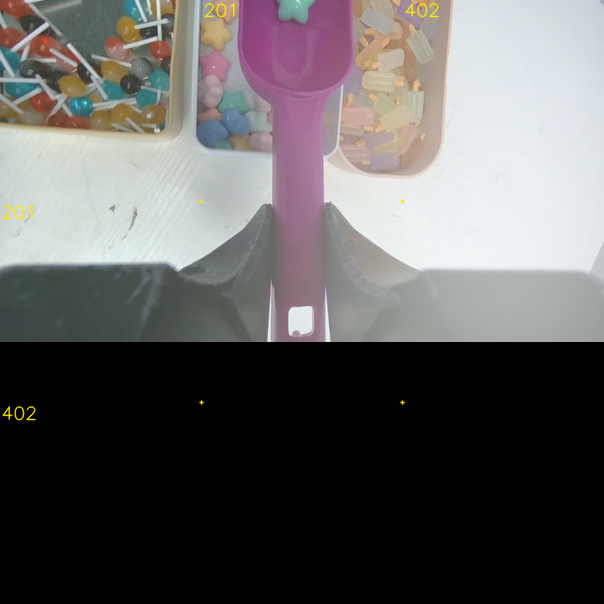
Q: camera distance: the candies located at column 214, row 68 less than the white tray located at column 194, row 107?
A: No
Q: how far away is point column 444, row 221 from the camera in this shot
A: Close to 312 millimeters.
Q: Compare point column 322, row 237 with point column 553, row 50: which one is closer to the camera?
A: Point column 322, row 237 is closest.
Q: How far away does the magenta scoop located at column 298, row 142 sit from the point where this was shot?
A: About 126 millimeters from the camera.
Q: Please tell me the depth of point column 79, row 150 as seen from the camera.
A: Estimated at 217 millimeters.
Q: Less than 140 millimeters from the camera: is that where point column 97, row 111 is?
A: No
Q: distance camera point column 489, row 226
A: 330 millimeters or so.
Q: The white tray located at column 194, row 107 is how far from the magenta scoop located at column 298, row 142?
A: roughly 88 millimeters
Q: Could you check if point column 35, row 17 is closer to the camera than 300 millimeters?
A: Yes
